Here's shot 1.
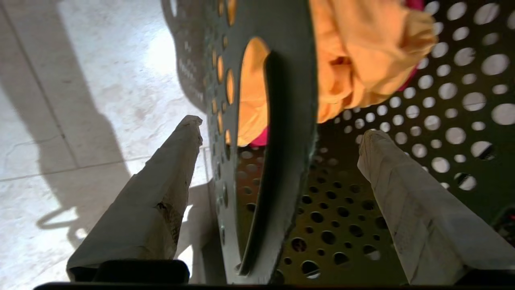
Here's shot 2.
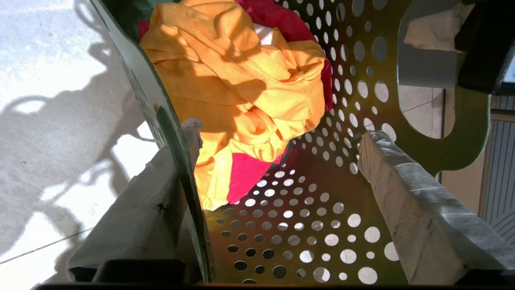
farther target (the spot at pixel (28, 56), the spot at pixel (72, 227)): The spot at pixel (72, 227)
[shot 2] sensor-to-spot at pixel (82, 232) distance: 0.436 m
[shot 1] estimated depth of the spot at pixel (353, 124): 0.406 m
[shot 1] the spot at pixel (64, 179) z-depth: 0.463 m
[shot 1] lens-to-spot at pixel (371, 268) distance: 0.274 m
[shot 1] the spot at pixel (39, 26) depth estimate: 0.377 m
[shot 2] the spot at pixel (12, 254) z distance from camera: 0.395 m
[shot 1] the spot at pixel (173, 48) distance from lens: 0.419 m
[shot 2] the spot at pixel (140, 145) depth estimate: 0.460 m
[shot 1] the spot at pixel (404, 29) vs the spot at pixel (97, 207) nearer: The spot at pixel (404, 29)
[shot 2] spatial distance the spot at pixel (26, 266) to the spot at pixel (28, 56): 0.322 m
